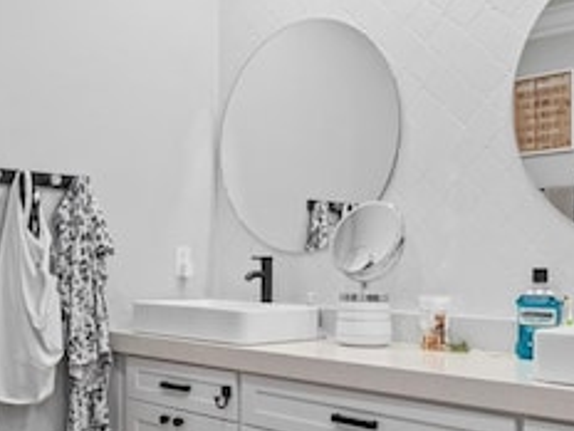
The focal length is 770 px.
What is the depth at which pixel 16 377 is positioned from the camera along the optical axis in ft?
8.22

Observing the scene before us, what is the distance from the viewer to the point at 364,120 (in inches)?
112

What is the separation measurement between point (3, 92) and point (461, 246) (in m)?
1.62

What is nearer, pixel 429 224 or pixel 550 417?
pixel 550 417

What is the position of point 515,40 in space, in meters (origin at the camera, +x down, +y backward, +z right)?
(-0.53, -2.47, 0.70)

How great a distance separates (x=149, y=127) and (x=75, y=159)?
1.28ft

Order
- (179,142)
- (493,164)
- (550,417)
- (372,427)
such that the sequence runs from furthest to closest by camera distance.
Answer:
(179,142), (493,164), (372,427), (550,417)

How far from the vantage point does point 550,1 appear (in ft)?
7.87

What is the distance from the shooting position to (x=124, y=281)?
298 centimetres

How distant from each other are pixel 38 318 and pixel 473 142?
1.55 metres

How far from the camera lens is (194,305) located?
2625 mm

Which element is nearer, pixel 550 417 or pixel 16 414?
pixel 550 417

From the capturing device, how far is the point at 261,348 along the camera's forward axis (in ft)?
7.94

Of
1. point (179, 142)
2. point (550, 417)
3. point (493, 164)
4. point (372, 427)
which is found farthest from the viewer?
point (179, 142)

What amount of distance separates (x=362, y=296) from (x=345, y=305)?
7 cm

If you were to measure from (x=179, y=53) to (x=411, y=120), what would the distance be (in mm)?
1075

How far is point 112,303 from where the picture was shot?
293 cm

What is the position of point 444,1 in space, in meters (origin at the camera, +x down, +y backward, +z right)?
(-0.70, -2.64, 0.51)

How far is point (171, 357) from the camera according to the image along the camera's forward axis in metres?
2.61

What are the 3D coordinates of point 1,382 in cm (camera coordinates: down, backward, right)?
(56, -248, -96)

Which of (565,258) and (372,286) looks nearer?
(565,258)

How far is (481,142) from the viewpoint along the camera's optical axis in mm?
2529

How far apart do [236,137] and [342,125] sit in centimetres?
55
